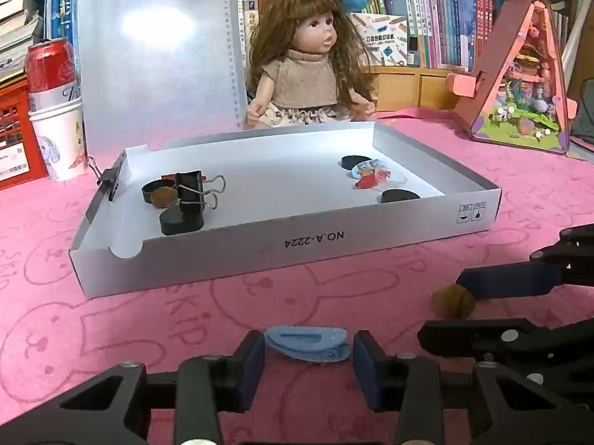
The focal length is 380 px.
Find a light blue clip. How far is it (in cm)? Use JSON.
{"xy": [306, 344], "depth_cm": 16.5}
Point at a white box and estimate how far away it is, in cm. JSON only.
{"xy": [292, 242], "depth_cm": 22.2}
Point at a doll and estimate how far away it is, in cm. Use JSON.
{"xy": [313, 81], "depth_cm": 48.4}
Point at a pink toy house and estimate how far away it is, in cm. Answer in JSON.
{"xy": [523, 85], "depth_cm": 46.7}
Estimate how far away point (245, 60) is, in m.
0.479
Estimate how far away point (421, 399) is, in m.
0.077
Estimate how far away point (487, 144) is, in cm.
50.2
